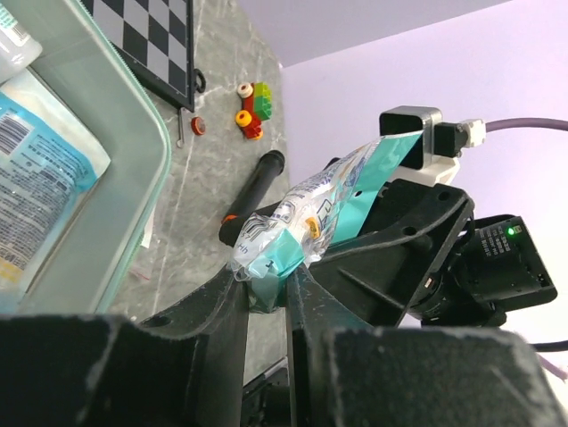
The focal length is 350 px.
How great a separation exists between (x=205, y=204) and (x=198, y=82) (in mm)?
185

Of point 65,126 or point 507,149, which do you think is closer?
point 65,126

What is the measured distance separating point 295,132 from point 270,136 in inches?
5.87

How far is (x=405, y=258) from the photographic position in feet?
0.673

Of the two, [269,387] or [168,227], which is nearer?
[168,227]

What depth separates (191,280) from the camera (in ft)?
1.455

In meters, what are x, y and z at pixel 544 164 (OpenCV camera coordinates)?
(0.525, -0.098, 0.698)

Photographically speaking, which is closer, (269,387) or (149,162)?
(149,162)

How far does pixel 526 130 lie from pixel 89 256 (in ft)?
2.691

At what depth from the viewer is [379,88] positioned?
0.843 m

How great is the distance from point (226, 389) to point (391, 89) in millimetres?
868

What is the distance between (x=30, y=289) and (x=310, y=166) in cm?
70.5

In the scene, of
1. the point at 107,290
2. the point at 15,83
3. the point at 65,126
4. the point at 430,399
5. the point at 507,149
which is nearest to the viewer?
the point at 430,399

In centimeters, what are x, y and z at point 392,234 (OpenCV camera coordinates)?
(6.0, 1.1, 19.1)

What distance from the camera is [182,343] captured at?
0.046m

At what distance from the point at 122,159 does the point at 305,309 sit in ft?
0.952

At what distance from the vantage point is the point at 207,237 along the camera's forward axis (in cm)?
49.0

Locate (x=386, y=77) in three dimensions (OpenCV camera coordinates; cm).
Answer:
(24.7, -32.8, 84.0)

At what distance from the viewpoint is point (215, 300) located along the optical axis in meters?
0.090

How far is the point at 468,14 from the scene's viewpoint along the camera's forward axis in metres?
0.791

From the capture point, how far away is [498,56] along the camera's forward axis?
0.755 metres

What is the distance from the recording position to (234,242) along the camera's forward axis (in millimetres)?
229

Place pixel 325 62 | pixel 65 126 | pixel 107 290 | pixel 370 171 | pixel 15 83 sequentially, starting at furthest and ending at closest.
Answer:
pixel 325 62 > pixel 65 126 > pixel 15 83 > pixel 107 290 > pixel 370 171
